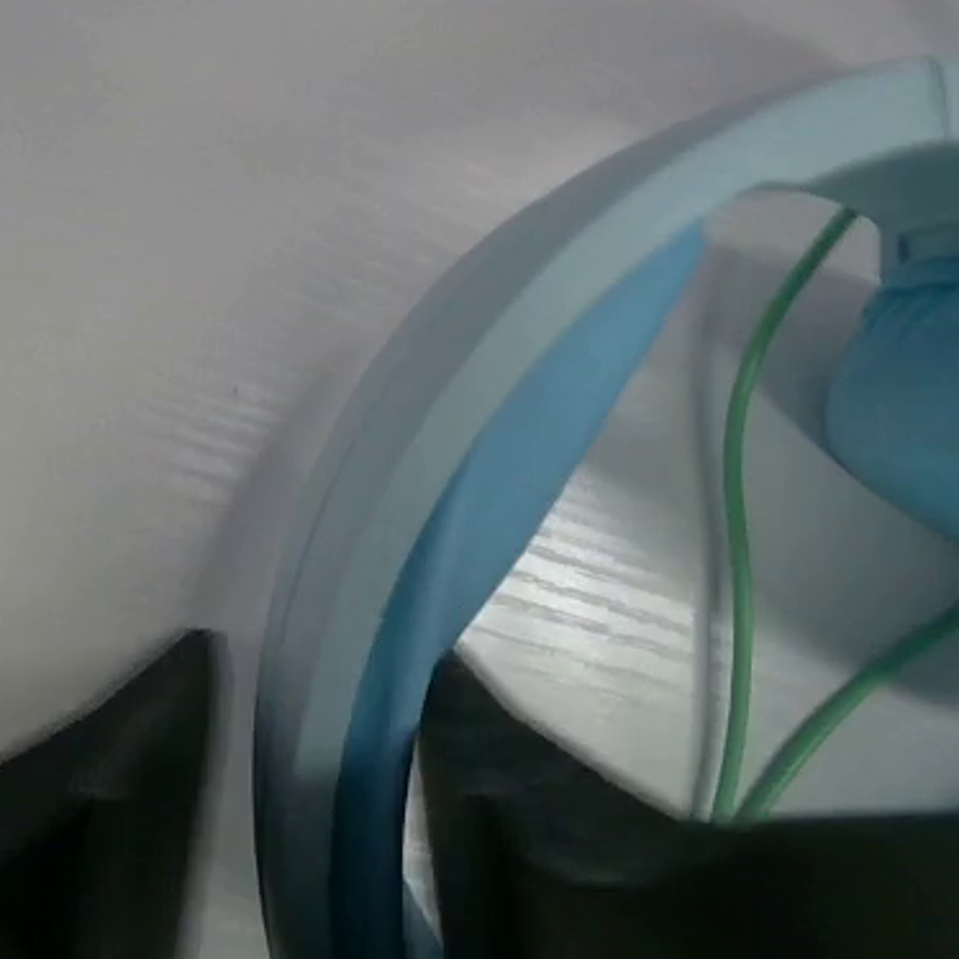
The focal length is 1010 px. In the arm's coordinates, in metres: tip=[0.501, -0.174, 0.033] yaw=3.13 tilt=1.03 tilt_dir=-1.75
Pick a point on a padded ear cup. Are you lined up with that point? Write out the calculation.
Padded ear cup: pixel (932, 391)
Spot straight below the gripper: (308, 649)
Gap right in the picture ≈ 0.085 m
Gap up in the picture ≈ 0.037 m
Picture right, in the arm's axes = (cos(yaw), sin(yaw)) = (cos(3.13), sin(3.13)) = (-1.000, 0.012)
Picture up, in the arm's axes = (-sin(yaw), cos(yaw)) = (-0.012, -1.000)
Move = gap right × picture right + gap up × picture up = 0.085 × (-1.000, 0.012) + 0.037 × (-0.012, -1.000) = (-0.085, -0.036) m
Target = tip + move = (0.501, -0.174) + (-0.085, -0.036) = (0.416, -0.210) m
Length of the move = √((-0.085)² + (-0.036)²) = 0.092 m
Lined up (within 0.02 m)? 0.092 ≥ 0.02, so no
